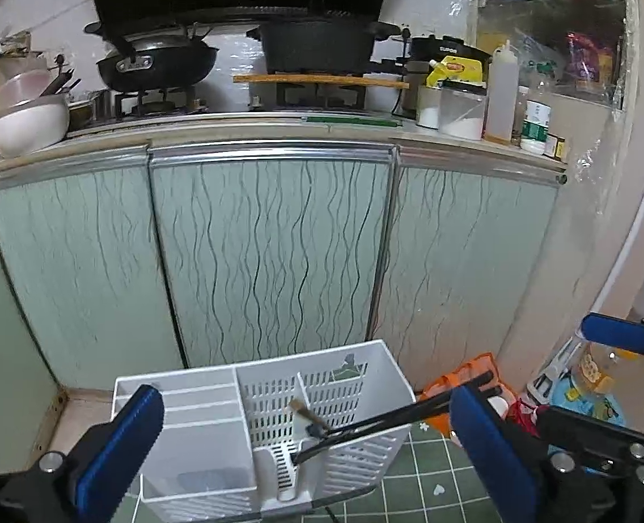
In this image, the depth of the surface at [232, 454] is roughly 23.3 cm.
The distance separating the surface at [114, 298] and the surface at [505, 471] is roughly 80.6 cm.
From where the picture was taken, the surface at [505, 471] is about 6.7 cm away.
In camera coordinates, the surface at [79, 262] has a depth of 62.9 cm.
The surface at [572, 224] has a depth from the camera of 66.0 cm.
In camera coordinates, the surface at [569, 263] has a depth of 67.5 cm.
